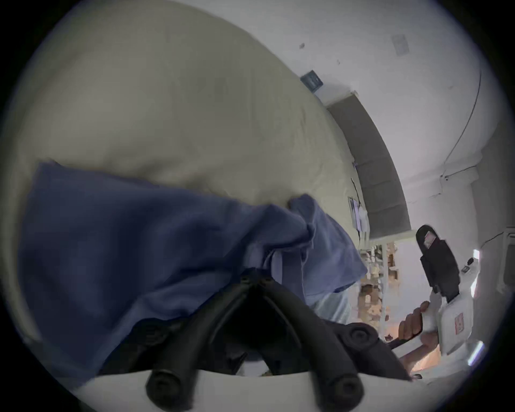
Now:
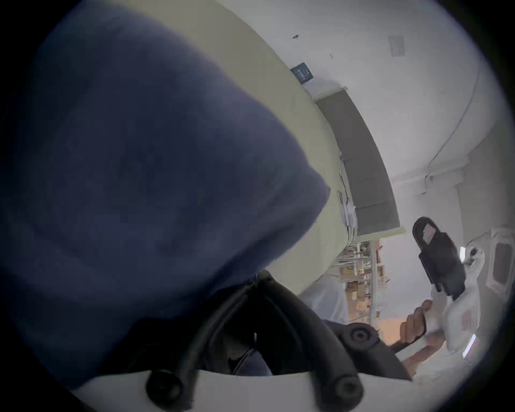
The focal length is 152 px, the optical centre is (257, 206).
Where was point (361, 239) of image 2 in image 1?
[373, 243]
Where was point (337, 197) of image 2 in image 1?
[348, 203]
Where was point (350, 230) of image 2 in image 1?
[362, 234]
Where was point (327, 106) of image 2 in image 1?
[338, 112]
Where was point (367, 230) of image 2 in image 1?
[379, 234]
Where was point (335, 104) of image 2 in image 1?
[346, 109]
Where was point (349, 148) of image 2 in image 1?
[361, 153]
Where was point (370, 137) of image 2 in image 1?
[380, 141]
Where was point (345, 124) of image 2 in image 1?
[356, 129]
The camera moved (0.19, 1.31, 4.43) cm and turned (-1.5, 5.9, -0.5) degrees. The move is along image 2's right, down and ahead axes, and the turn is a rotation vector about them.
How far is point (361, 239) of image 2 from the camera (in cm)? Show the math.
Same point in image 1: (373, 243)
Lens distortion: too large to triangulate
Depth: about 78.7 cm
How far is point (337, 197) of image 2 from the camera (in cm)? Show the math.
Same point in image 1: (348, 203)
Lens distortion: too large to triangulate
Depth: about 54.0 cm
